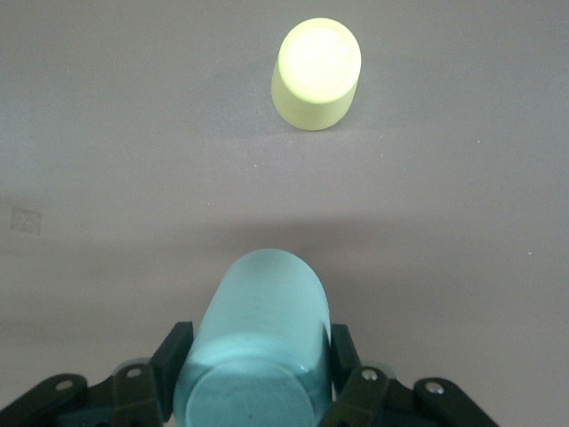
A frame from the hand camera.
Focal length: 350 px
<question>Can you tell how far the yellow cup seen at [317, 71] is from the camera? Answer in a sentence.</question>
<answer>The camera is 23.1 centimetres from the yellow cup seen at [317, 71].</answer>
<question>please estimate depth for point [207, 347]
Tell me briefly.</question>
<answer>12.5 centimetres from the camera.</answer>
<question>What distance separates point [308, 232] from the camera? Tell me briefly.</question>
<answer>Depth: 33.0 centimetres.</answer>
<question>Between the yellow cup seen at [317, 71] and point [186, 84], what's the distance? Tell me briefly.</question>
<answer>About 14.4 centimetres.</answer>
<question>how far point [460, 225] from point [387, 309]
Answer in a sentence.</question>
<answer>It's about 10.7 centimetres.</answer>
